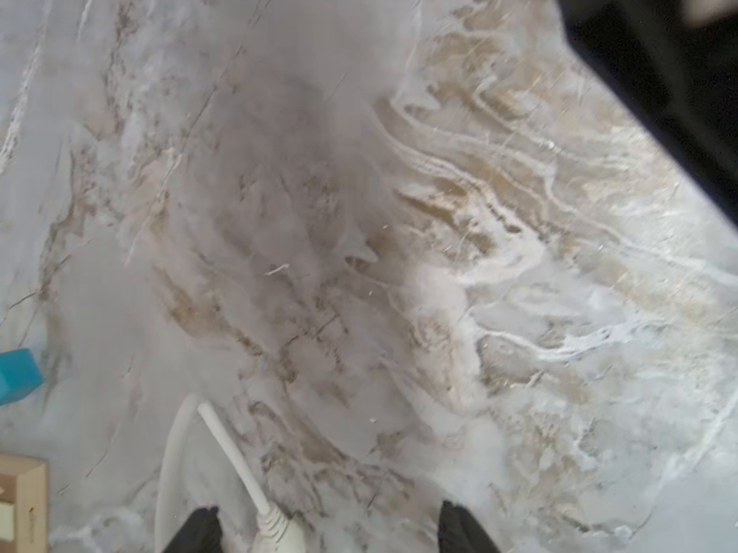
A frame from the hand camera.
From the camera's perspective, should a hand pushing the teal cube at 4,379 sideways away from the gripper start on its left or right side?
Right
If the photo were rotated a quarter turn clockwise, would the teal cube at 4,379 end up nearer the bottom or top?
Top
